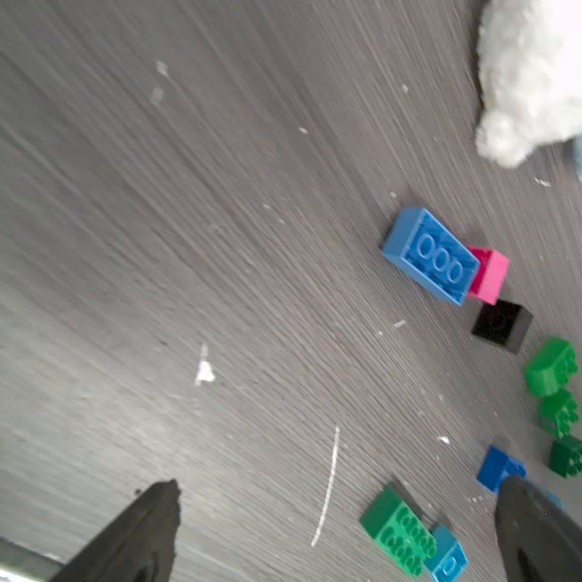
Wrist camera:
> What's the green brick at 394,527's width?
Roughly 1.3 inches
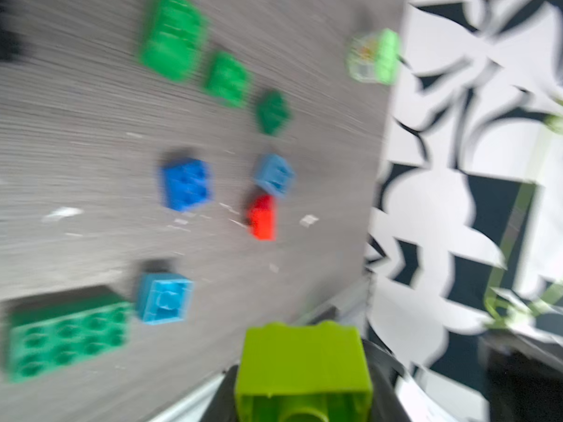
> What's the small blue brick at 165,290's width?
Roughly 1.6 inches
